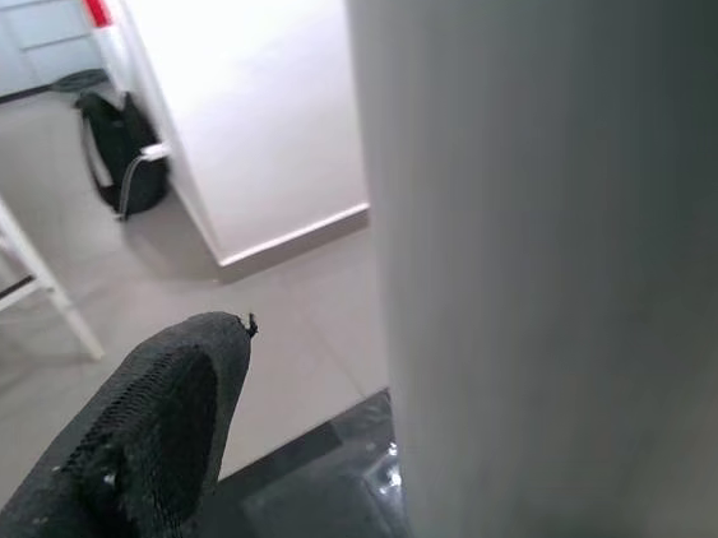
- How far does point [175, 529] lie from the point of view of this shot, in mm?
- 64 millimetres, roughly.
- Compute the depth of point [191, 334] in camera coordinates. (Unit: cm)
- Close to 8.6 centimetres.
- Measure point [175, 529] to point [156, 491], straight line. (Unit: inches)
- Somewhere around 0.2 inches.
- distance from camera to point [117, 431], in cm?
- Roughly 6.5 centimetres from the viewpoint.
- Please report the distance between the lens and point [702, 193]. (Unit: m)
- Roughly 0.044 metres from the viewpoint.
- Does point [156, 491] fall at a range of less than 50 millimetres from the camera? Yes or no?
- No
